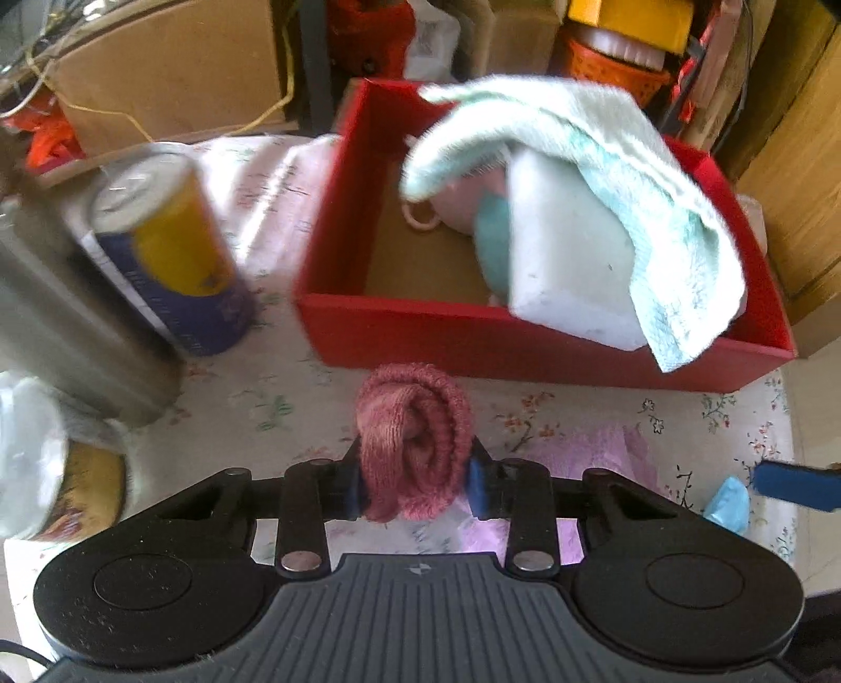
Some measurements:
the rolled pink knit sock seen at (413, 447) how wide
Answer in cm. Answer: Probably around 3.7 cm.
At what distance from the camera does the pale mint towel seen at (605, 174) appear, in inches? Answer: Looks like 4.8 in.
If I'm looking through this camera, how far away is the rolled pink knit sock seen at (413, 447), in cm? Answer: It's about 12.7 cm away.
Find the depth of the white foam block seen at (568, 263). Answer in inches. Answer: Close to 5.0 in.
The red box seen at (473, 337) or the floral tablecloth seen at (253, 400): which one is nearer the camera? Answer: The red box is nearer.
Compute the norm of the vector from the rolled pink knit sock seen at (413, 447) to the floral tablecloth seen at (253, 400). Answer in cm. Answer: It's about 11.4 cm.
